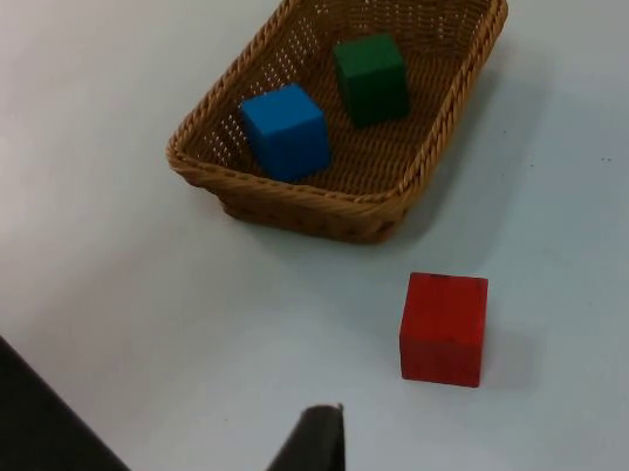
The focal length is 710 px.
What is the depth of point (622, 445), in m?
0.42
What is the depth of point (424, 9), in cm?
65.8
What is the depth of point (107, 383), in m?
0.47
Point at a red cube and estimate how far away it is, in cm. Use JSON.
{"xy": [444, 327], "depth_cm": 42.1}
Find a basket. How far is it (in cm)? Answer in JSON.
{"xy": [306, 200], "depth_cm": 47.6}
